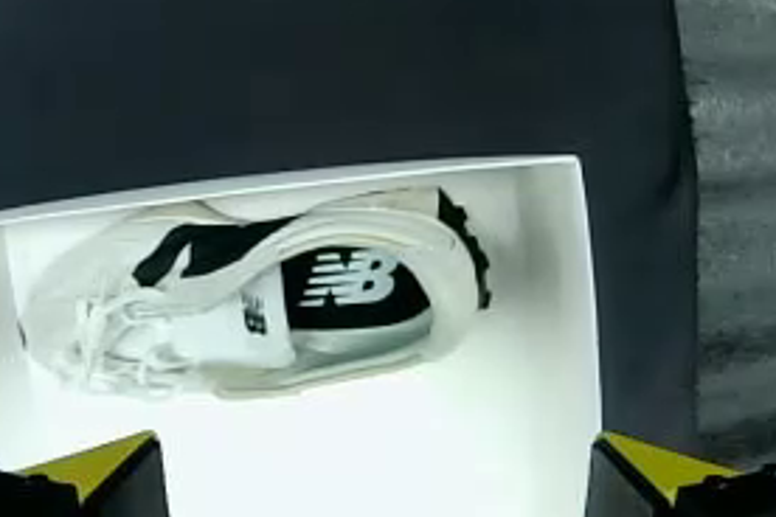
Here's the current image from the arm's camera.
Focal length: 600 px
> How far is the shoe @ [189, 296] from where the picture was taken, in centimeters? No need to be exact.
29
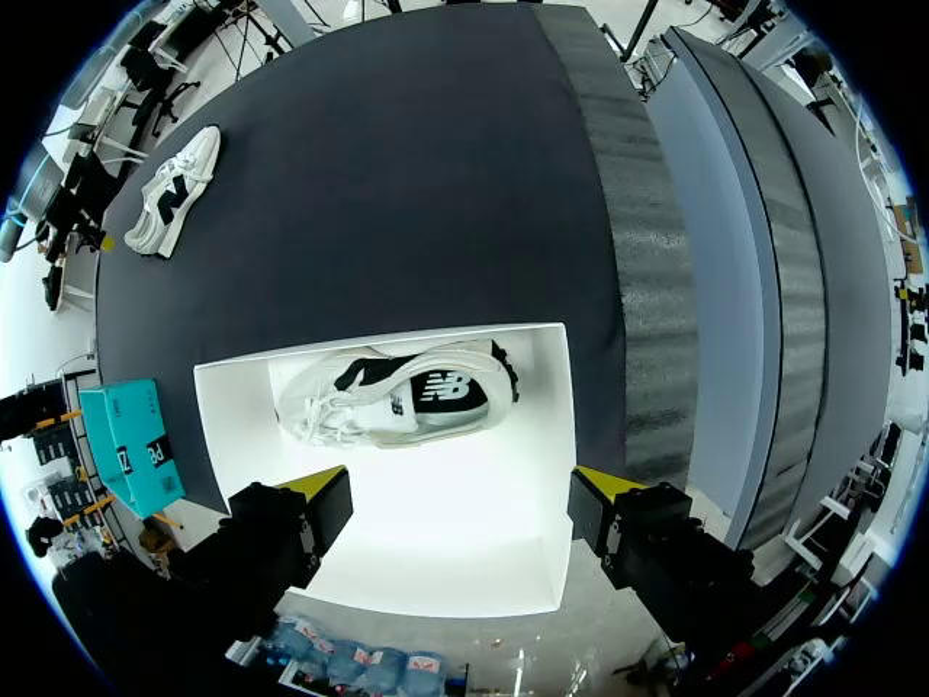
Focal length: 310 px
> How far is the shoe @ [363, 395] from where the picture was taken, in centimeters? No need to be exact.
29
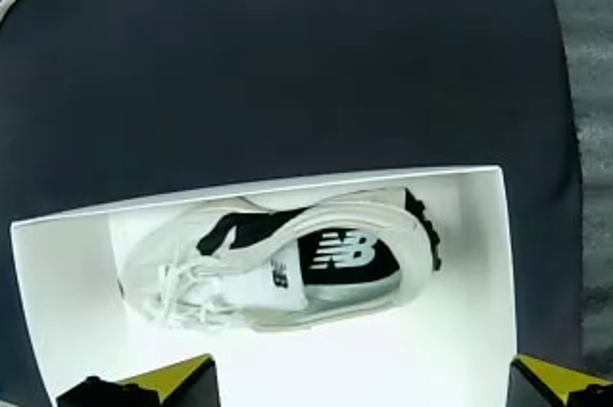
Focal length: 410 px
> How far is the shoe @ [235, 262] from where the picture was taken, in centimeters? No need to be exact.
29
